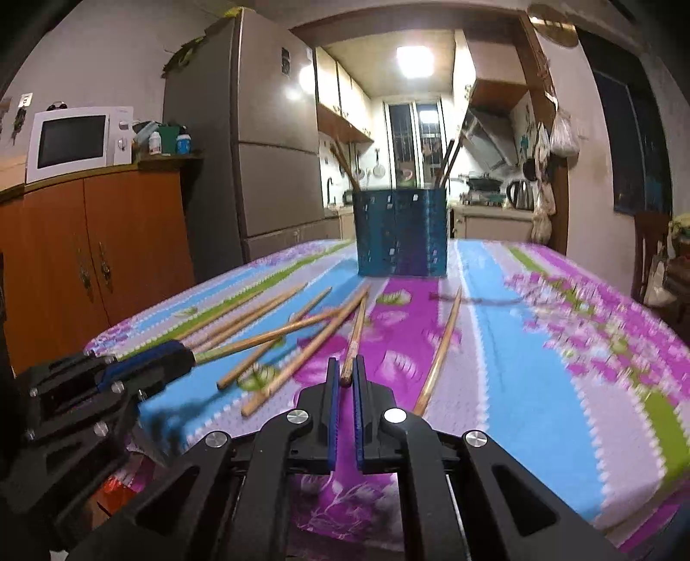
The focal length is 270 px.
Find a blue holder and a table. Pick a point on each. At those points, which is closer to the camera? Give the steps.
Blue holder: at (401, 233), depth ~ 37.8 cm
Table: at (539, 345), depth ~ 18.3 cm
Compare the depths: 18.3 < 37.8
Closer to the camera: table
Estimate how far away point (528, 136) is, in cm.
127.0
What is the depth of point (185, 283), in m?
0.898
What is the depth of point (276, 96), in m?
0.851
